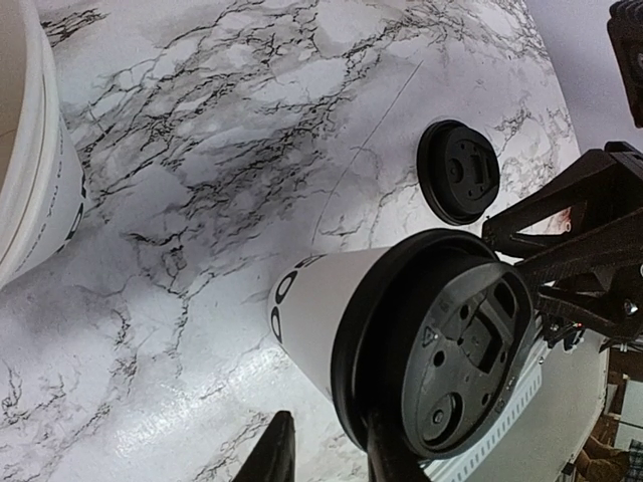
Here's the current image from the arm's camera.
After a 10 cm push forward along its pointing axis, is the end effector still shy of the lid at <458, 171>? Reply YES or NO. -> YES
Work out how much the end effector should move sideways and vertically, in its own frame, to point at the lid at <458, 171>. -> Move 10.1 cm right and 3.8 cm up.
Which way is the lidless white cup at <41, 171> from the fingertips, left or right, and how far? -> Probably 6.1 cm left.
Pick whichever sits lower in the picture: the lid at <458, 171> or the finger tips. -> The finger tips are lower in the picture.
